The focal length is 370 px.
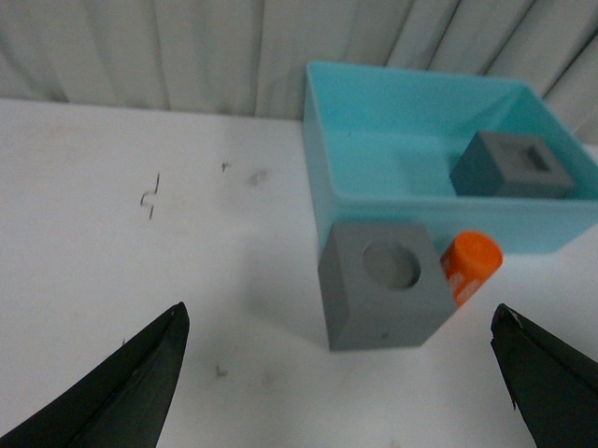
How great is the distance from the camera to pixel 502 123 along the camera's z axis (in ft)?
1.804

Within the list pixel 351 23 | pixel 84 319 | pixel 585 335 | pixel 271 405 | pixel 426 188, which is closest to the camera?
pixel 271 405

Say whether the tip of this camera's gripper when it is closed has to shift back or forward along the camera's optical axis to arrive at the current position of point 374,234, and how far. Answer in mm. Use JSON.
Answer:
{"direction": "forward", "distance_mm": 229}

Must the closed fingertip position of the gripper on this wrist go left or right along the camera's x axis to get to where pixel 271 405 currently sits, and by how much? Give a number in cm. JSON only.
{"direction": "left", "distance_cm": 3.2}

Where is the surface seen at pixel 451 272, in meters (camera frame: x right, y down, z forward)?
(0.141, 0.039, 0.342)

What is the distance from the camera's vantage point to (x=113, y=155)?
46.6cm

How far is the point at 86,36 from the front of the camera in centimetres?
43.1

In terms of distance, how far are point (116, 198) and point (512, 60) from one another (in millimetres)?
536

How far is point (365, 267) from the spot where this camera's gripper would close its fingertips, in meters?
0.228

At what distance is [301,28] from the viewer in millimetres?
434

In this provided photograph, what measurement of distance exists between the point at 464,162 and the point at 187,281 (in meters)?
0.369

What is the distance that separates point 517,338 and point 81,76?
0.558 metres

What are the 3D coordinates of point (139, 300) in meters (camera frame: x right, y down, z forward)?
(-0.151, 0.067, 0.352)

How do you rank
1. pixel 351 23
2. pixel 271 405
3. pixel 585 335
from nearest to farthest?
1. pixel 271 405
2. pixel 585 335
3. pixel 351 23

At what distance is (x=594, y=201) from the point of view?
41.2 centimetres

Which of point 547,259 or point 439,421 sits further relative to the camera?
point 547,259

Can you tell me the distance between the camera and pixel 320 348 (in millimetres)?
344

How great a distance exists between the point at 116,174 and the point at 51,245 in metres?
0.113

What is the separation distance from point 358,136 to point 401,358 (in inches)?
12.83

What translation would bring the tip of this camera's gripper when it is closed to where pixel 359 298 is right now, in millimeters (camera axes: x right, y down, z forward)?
(38, 32, 188)

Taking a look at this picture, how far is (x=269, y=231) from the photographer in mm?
422

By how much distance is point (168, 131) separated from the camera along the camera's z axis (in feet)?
1.661

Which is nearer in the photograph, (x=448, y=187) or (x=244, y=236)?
(x=244, y=236)

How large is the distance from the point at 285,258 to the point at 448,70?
1.123 ft

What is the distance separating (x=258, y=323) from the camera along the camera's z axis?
0.352m

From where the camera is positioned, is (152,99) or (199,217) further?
(152,99)

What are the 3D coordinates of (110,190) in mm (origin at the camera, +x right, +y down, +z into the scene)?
(-219, -45, 431)
